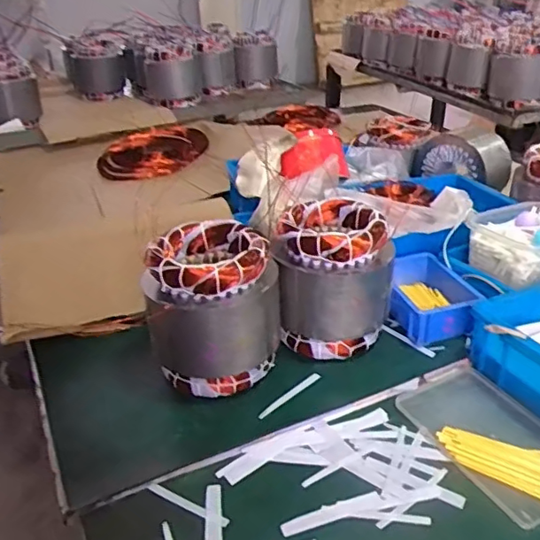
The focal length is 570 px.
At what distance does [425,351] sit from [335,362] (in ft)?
0.378

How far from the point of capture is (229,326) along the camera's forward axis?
0.623m

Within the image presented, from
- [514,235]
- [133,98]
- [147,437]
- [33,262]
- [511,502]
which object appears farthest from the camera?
[133,98]

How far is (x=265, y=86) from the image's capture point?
1.886 meters

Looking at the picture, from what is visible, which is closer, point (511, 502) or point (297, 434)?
point (511, 502)

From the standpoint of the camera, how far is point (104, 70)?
205.1 centimetres

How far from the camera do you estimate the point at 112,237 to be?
42.55 inches

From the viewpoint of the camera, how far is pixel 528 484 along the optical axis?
0.545 m

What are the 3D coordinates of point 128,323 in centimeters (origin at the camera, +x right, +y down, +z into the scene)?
(-19.8, 7.5, 79.9)

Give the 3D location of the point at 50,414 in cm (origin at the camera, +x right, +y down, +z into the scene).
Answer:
(-25.3, 16.7, 65.7)

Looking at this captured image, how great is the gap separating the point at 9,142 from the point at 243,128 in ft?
2.240

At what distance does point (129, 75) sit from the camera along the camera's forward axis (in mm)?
2131

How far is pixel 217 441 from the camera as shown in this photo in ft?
1.966

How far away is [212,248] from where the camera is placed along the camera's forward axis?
69.1 cm

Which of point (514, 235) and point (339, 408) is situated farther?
point (514, 235)

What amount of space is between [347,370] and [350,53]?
1.949 m

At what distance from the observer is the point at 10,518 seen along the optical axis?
5.154ft

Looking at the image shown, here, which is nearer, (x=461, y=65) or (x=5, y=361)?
(x=461, y=65)

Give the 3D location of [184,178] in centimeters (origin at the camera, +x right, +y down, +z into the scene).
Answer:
(-21.0, -22.5, 140.0)

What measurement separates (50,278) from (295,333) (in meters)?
0.570

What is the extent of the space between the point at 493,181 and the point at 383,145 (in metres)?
0.223

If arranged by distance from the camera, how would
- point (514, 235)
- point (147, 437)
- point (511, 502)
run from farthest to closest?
1. point (514, 235)
2. point (147, 437)
3. point (511, 502)

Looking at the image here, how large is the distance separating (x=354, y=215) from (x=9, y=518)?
1395mm
